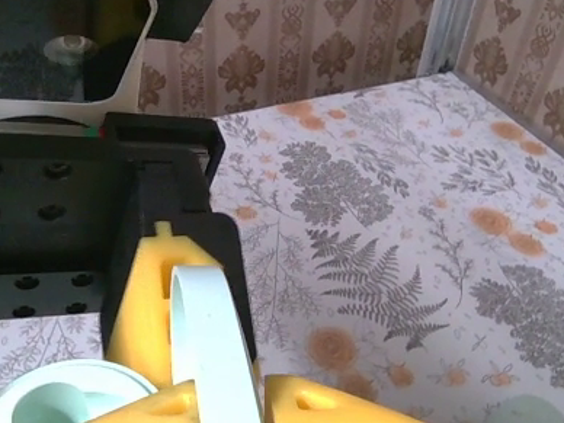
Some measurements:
how much farther is pixel (499, 220) compared to pixel (236, 396)
Round it. Tell me briefly.
That's about 53 cm.
how much farther is pixel (164, 228) compared to pixel (12, 400)
Round it. Tell me briefly.
That's about 3 cm.
how much farther is pixel (481, 28) compared to pixel (391, 201)
Round it. Tell me briefly.
That's about 21 cm.
